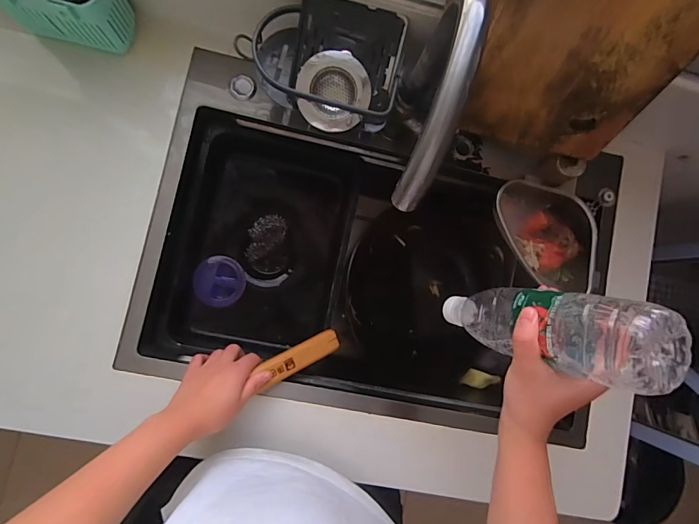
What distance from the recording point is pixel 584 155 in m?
0.556

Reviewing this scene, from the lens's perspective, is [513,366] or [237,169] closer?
[513,366]

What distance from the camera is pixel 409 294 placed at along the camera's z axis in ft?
2.554

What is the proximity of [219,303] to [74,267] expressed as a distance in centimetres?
41.1

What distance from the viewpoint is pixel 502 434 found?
365mm

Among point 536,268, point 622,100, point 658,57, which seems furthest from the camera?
point 536,268

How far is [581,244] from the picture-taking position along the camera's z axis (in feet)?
2.072

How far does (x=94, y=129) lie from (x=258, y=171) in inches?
14.78

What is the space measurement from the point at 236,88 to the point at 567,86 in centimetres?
42.8

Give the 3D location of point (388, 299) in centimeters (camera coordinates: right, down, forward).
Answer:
(7.4, 7.1, 74.6)

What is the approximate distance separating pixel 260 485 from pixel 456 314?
0.917 ft

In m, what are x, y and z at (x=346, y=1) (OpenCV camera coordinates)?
(-0.004, -0.303, 0.463)

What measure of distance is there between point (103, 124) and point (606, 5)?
0.847 metres

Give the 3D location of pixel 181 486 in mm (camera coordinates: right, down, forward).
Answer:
(-197, 263, 466)

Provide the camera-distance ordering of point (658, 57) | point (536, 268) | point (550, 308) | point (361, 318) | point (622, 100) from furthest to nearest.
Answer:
point (361, 318)
point (536, 268)
point (622, 100)
point (658, 57)
point (550, 308)

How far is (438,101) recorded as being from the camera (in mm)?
267

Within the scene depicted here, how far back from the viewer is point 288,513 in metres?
0.385

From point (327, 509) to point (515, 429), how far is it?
211mm

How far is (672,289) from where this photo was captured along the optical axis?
1085 mm

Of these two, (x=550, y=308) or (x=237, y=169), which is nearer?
(x=550, y=308)

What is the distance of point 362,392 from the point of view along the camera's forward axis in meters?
0.604

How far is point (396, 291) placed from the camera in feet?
2.496

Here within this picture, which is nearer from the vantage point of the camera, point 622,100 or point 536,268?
point 622,100
